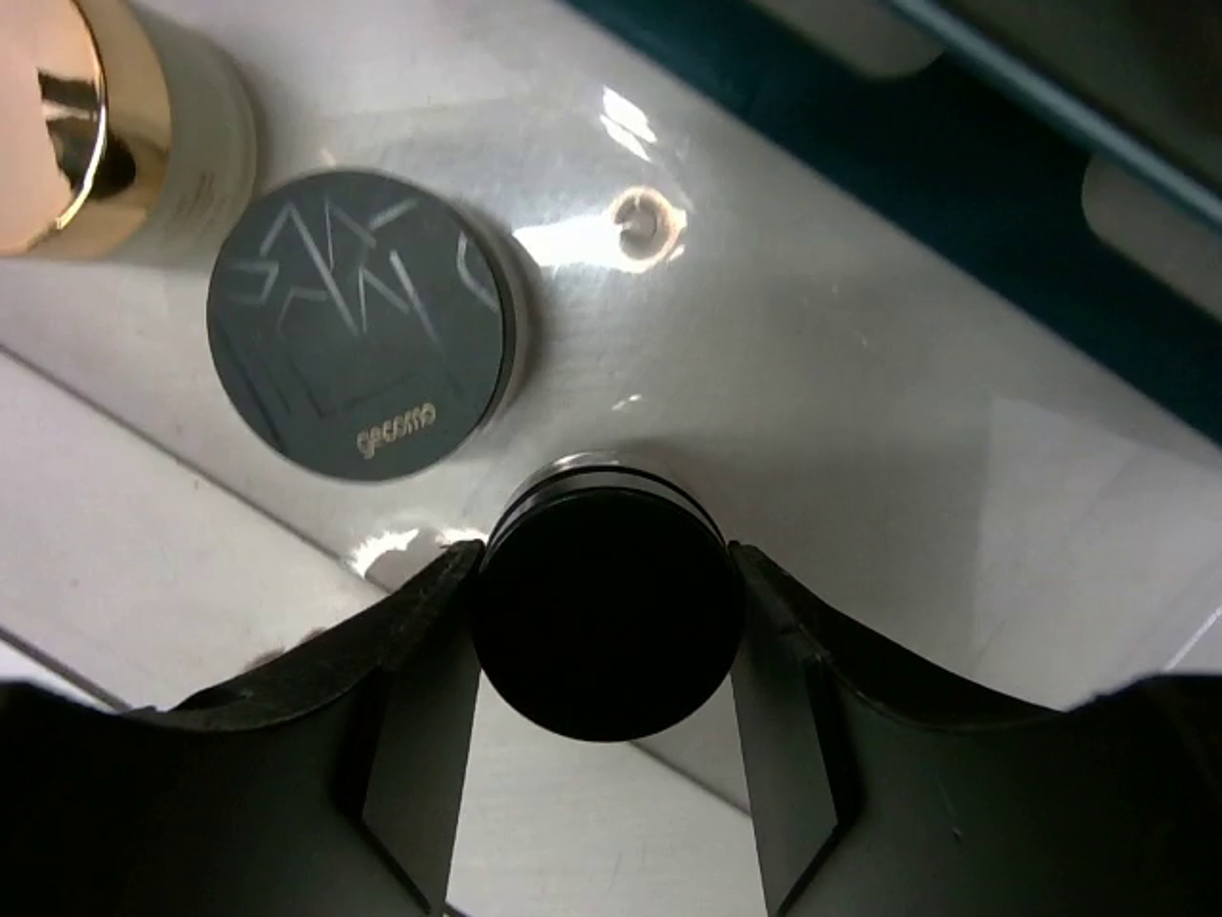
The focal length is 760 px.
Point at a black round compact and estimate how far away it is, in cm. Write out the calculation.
Position in the image: (363, 300)
Edge pixels: (220, 256), (500, 396)
Size in pixels = √((500 − 220)² + (396 − 256)²) = 313 px
Physical size ≈ 6.2 cm
Depth = focal length × physical size ÷ size in pixels = 760 × 6.2 ÷ 313 = 15.1 cm
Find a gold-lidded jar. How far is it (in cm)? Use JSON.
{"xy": [125, 115], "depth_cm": 13.0}
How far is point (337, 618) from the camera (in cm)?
19.4
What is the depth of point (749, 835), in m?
0.196
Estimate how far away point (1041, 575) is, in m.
0.179
